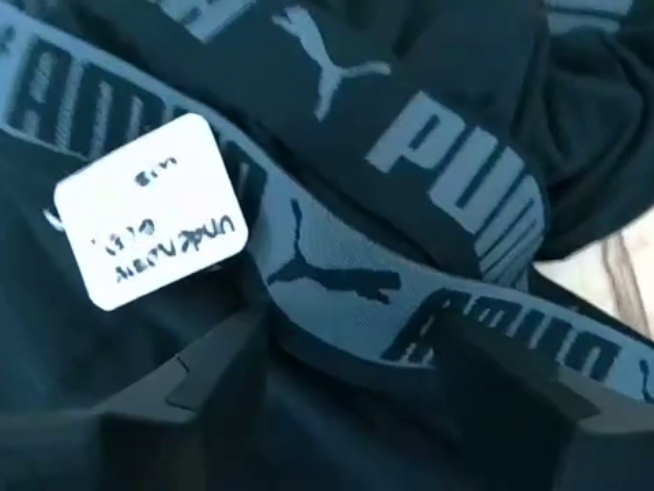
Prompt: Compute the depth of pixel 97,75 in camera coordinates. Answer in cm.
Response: approximately 10.8 cm

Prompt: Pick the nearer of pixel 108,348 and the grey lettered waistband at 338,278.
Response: the grey lettered waistband at 338,278

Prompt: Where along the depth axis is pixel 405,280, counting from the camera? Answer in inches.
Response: approximately 4.1 in

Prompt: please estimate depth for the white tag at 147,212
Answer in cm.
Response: approximately 10.8 cm

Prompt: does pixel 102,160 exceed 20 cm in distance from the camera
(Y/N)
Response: N

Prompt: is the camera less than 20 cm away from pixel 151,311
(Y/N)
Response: Y

